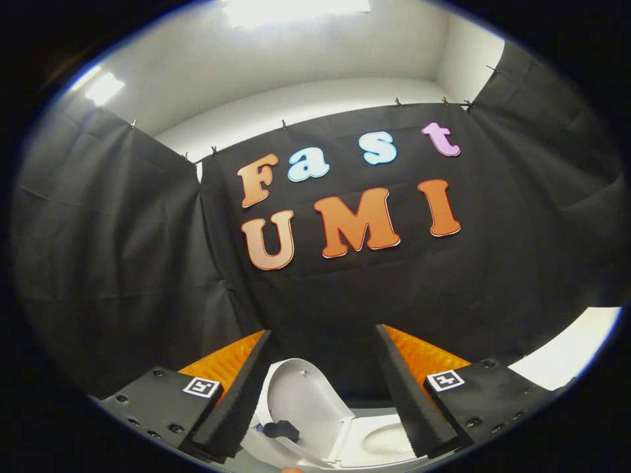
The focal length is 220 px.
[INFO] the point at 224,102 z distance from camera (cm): 183.7
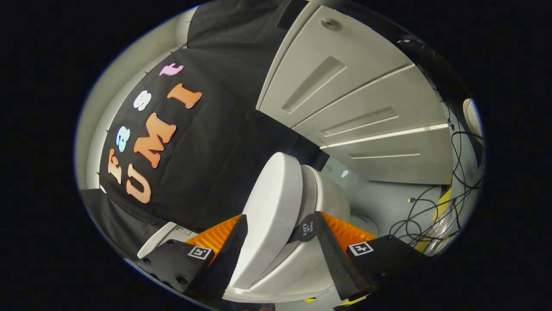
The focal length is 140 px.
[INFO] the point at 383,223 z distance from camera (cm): 38.0
